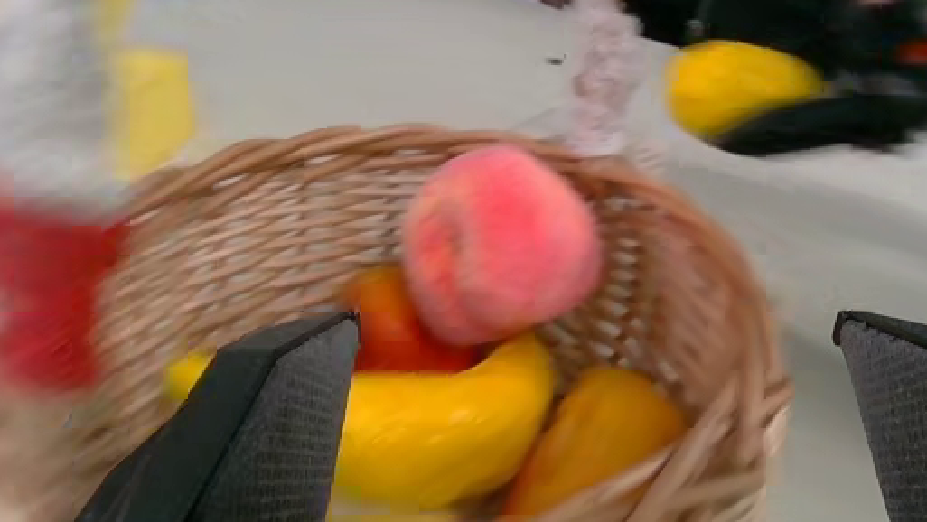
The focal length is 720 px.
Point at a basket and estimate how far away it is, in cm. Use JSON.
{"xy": [248, 237], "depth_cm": 25.3}
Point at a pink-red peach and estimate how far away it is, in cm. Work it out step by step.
Location: (501, 237)
Opposite edges: (407, 276), (585, 205)
Apparent size = √((585 - 407)² + (276 - 205)²) = 192 px
Physical size ≈ 6.3 cm
Depth = focal length · physical size / apparent size = 720 · 6.3 / 192 = 23.6 cm
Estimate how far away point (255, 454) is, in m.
0.07
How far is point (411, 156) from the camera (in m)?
0.27
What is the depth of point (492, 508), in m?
0.21
